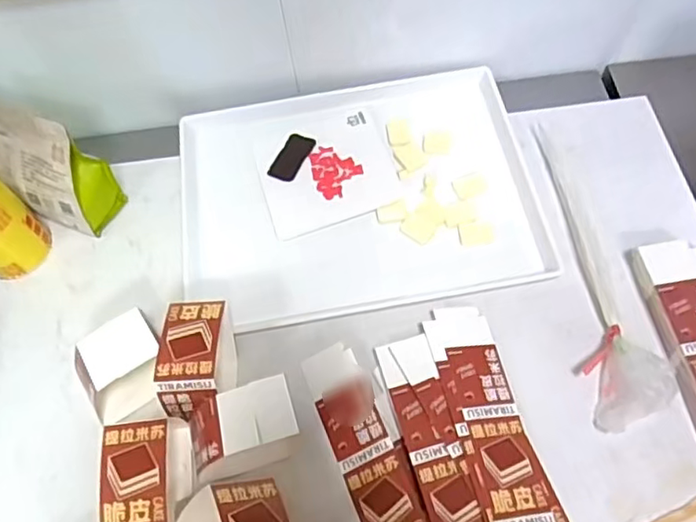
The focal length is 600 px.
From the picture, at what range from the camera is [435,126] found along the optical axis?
2.595 feet

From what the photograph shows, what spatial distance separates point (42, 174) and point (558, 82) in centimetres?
70.6

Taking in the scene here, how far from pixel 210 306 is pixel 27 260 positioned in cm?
27.5

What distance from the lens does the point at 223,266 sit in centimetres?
71.6

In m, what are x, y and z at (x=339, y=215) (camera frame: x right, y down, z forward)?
(-0.010, -0.057, 0.747)

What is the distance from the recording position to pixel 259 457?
0.616 metres

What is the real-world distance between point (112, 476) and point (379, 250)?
0.374 m

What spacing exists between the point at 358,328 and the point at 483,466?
19.6 centimetres

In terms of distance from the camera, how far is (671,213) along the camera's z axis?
725 millimetres

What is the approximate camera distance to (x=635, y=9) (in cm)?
80.9

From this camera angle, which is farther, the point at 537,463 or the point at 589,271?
the point at 589,271

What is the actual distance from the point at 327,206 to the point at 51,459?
0.416 m

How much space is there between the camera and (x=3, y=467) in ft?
2.095

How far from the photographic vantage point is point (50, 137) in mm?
674

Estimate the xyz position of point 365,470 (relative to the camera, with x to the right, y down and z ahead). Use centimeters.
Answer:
(1.8, 20.8, 60.1)

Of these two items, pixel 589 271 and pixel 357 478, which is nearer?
pixel 357 478

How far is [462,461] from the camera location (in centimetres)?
57.9

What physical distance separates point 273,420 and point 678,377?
0.411m

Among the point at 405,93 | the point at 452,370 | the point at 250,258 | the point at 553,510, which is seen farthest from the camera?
the point at 405,93

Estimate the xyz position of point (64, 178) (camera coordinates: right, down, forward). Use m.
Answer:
(-0.326, -0.095, 0.694)

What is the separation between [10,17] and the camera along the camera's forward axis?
2.396 ft

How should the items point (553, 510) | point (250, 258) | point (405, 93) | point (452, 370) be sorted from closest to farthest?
point (553, 510)
point (452, 370)
point (250, 258)
point (405, 93)

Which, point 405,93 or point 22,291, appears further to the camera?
point 405,93
